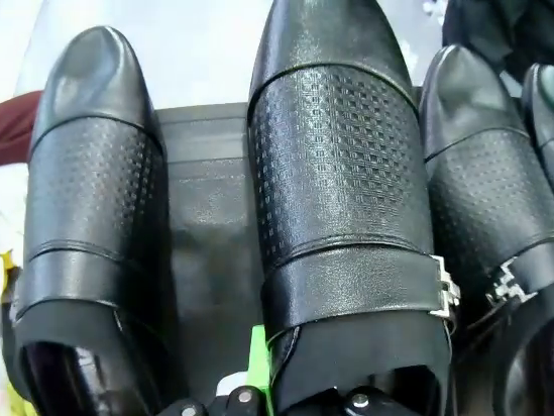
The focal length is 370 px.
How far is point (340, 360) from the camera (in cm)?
9.6
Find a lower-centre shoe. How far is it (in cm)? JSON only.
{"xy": [352, 302], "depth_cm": 10.0}
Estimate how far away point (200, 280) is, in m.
0.217
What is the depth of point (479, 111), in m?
0.187
